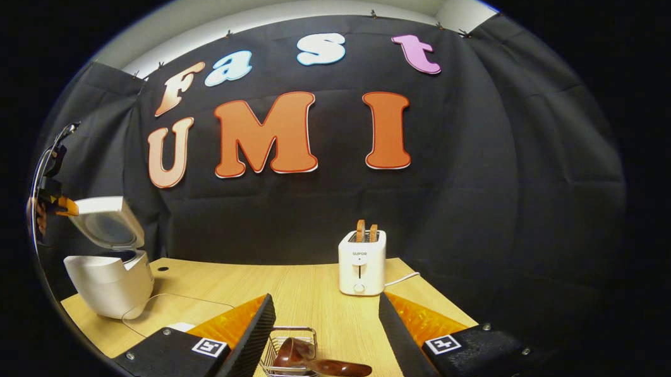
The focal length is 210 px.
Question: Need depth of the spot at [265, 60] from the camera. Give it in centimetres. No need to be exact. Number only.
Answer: 61

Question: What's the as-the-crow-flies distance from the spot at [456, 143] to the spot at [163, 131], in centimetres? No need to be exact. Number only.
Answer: 117

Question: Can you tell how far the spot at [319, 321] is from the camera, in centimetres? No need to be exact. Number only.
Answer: 36

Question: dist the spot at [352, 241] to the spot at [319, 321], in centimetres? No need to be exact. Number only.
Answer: 27

